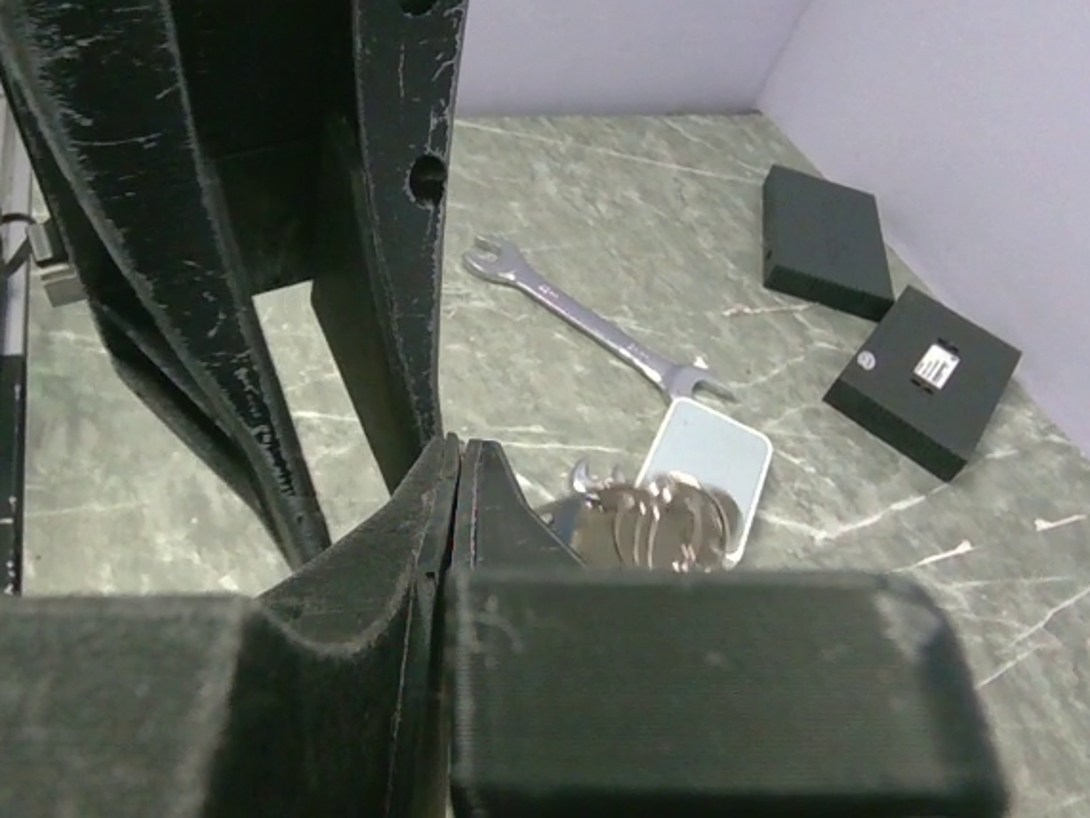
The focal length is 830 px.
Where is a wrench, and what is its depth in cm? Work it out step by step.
Position in the image: (494, 260)
Edges: (475, 248), (698, 388)
Size in pixels = √((698 - 475)² + (388 - 248)²) = 263 px
Real size ≈ 19.5 cm
Distance = focal length × real size / size in pixels = 830 × 19.5 / 263 = 61.5 cm
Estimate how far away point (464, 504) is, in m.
0.109
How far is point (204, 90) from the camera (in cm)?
14.2
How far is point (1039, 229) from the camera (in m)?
0.637
